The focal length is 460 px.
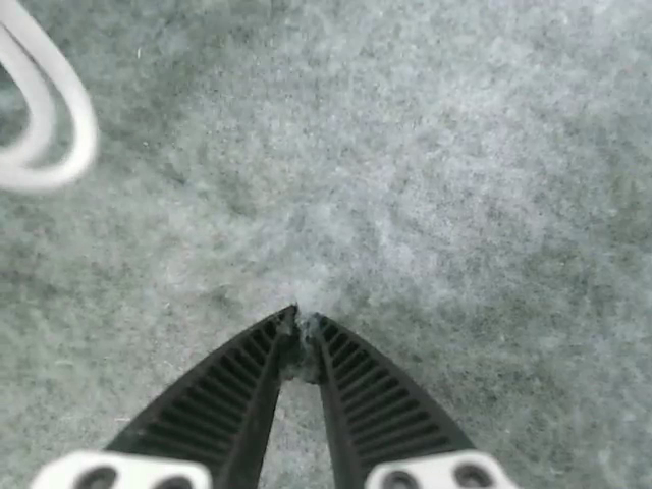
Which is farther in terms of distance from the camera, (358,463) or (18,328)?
(18,328)

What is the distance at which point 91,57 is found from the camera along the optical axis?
14.9 centimetres

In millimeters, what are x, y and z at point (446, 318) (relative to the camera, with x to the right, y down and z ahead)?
(33, 22, 136)

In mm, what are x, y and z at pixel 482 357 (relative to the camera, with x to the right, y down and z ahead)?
(43, 33, 134)

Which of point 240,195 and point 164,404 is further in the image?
point 240,195

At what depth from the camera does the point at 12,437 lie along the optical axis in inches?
5.48

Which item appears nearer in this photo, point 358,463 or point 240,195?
point 358,463

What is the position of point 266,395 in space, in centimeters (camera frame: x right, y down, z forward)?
(-1.6, 3.5, 10.6)

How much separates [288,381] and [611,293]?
9.8 centimetres

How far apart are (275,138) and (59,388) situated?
0.101 m

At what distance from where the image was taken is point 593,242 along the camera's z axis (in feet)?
0.446

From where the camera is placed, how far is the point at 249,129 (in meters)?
0.144

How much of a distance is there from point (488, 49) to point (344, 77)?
0.045 m

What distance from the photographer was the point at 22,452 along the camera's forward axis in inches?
5.46

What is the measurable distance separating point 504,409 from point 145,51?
0.512 ft

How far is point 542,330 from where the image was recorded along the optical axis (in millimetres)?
134

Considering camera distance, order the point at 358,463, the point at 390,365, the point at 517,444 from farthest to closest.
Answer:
the point at 517,444 > the point at 390,365 > the point at 358,463

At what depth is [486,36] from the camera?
14.3 centimetres

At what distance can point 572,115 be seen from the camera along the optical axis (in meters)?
0.140

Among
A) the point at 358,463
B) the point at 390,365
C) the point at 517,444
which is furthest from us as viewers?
the point at 517,444

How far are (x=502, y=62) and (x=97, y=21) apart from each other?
5.16 inches

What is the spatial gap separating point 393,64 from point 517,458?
12.2 centimetres

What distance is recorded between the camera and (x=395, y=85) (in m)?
0.143
